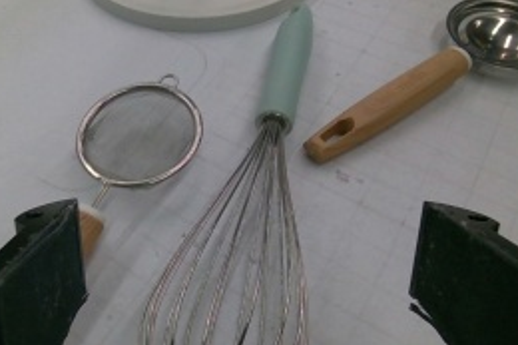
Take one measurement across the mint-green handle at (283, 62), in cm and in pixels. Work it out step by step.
Real size: about 2.2 cm
Endpoints: (270, 60), (305, 68)
Size in pixels = sqrt((305 - 270)^2 + (68 - 60)^2) = 36 px
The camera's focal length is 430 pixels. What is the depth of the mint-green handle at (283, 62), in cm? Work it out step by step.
Distance from the camera = focal length * real size / size in pixels = 430 * 2.2 / 36 = 26.3 cm
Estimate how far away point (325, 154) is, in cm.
24.1
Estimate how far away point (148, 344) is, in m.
0.197
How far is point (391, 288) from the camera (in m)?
0.207
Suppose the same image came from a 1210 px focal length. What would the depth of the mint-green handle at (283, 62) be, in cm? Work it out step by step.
Distance from the camera = focal length * real size / size in pixels = 1210 * 2.2 / 36 = 73.9 cm
